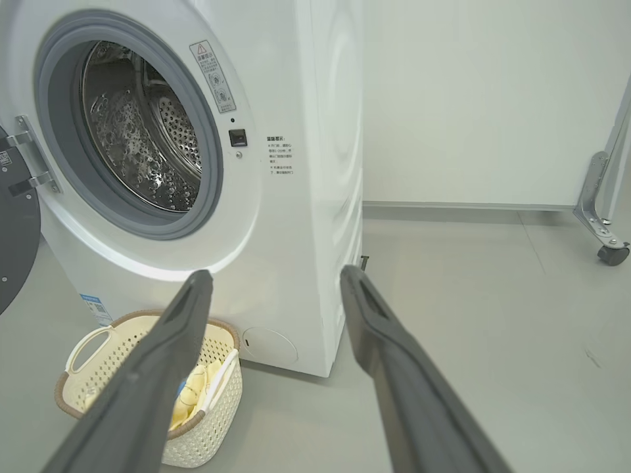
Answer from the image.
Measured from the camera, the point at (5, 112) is 0.467 m away.
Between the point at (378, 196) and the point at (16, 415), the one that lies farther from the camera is the point at (378, 196).
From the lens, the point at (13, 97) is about 0.458 m away.
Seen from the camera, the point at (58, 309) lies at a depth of 0.875 m.
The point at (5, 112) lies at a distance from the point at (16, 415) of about 0.603 m.
